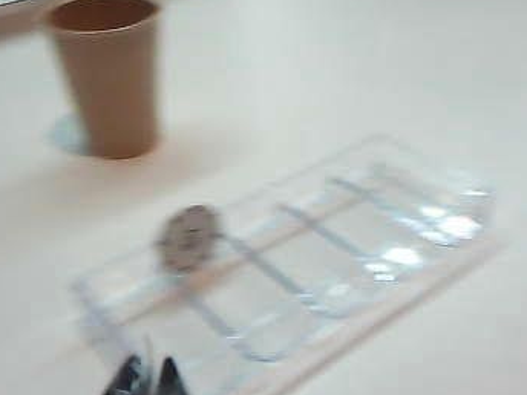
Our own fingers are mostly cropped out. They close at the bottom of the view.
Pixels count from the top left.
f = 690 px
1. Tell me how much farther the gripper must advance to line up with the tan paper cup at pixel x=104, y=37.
0.30 meters.
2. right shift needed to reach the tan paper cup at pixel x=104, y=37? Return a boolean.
False
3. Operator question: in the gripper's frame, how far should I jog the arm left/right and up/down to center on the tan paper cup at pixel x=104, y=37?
Left: 0.06 meters and down: 0.08 meters.
